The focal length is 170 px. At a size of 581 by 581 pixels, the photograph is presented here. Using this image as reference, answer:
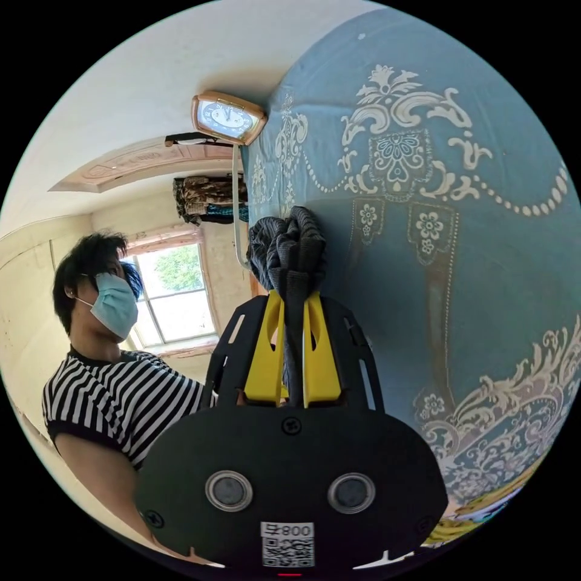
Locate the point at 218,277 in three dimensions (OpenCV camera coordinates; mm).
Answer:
(-1312, -295, 2818)

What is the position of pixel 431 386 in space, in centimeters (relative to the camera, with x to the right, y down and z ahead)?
(19.0, 12.6, 16.4)

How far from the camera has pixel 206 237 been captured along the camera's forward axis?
95.55 inches

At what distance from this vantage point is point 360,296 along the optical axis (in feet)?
0.92

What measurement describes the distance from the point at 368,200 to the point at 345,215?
0.06 m

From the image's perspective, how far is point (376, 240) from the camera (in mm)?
226

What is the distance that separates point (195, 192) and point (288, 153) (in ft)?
5.58

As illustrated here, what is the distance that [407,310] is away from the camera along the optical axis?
7.82 inches

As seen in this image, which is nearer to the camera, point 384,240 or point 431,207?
point 431,207

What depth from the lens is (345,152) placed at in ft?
0.74

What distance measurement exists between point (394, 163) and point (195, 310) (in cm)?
358.9

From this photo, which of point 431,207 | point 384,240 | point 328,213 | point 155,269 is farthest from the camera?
point 155,269

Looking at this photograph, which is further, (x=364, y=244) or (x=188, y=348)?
(x=188, y=348)

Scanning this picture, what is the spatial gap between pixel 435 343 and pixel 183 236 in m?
2.96

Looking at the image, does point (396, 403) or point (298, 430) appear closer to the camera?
point (298, 430)

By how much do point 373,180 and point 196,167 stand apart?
187.2 cm

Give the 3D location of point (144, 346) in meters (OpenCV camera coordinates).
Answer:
(-3.294, 1.159, 2.803)

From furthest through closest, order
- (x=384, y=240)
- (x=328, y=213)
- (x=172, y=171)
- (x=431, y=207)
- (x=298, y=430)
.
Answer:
(x=172, y=171) → (x=328, y=213) → (x=384, y=240) → (x=431, y=207) → (x=298, y=430)

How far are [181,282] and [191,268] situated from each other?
34.3 cm

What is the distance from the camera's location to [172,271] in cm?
254.8

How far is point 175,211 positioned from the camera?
205.3 cm

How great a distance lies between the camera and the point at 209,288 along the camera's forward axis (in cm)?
284.7

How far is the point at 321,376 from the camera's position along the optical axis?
65mm
